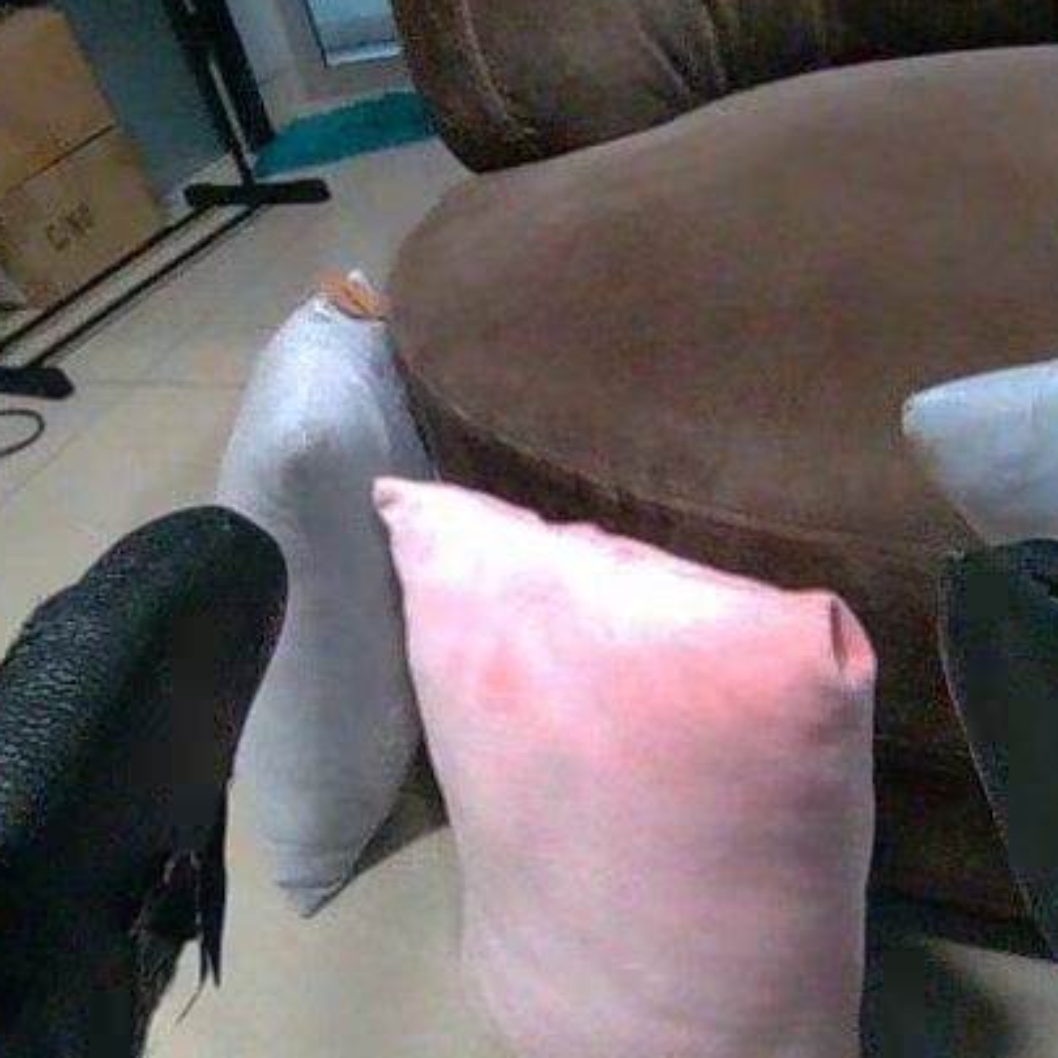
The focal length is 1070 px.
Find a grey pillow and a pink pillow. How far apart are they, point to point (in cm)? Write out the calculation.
Grey pillow: pixel (325, 427), depth ≈ 61.0 cm
Pink pillow: pixel (649, 719), depth ≈ 43.3 cm
Offset across the image ≈ 20.9 cm
Depth offset = 61.0 − 43.3 = 17.7 cm
Distance = √(offset across the image² + depth offset²) = √(20.9² + 17.7²) = 27.4 cm
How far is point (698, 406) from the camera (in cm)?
49.8
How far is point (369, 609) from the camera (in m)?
0.66
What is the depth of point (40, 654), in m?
0.07
